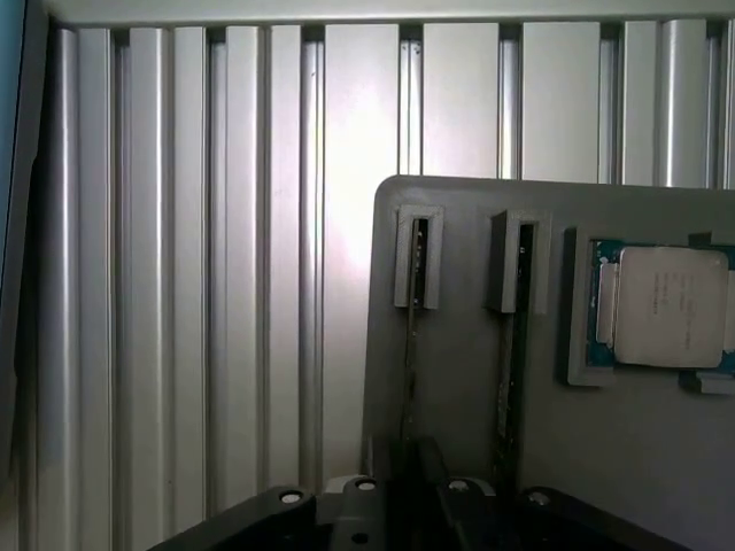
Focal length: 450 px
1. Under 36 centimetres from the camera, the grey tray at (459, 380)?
Yes.
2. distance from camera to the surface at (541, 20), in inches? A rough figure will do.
Around 7 inches.
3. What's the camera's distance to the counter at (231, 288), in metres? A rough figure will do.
Around 0.18 metres.
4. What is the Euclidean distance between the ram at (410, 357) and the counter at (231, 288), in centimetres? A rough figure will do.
Around 8 centimetres.
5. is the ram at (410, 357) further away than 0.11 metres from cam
Yes.
